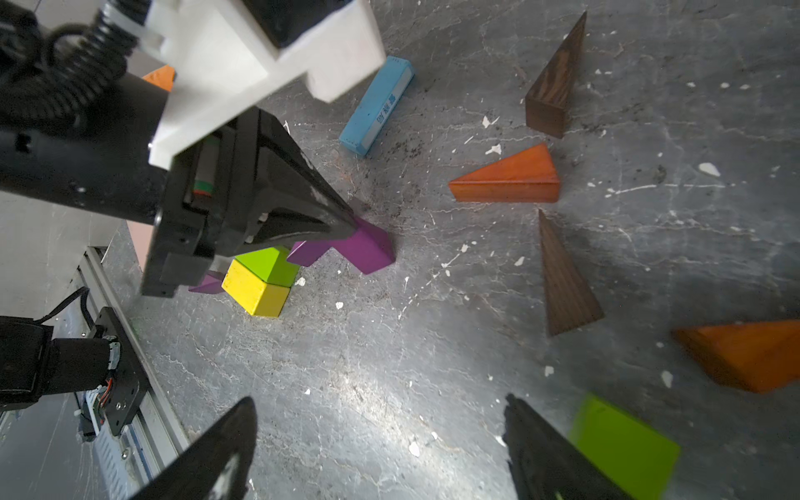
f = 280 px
In reality, the blue bar is 32 millimeters wide.
Measured from the camera, the green brick is 118 millimeters away.
Looking at the orange wedge and the blue bar, what sits nearer the lens is the orange wedge.
